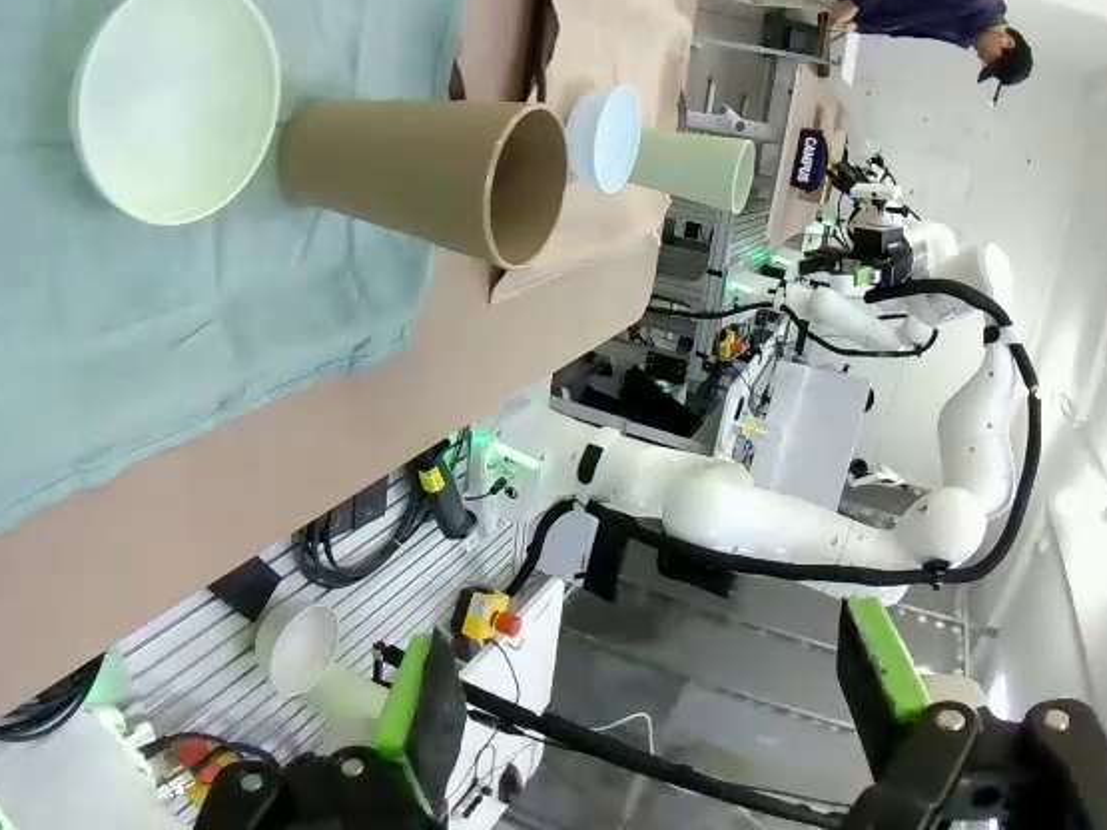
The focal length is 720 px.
the brown cup near (469, 176) - width ... 0.07 m
est. distance the bowl near (176, 90) to the brown cup near (469, 176) ... 0.16 m
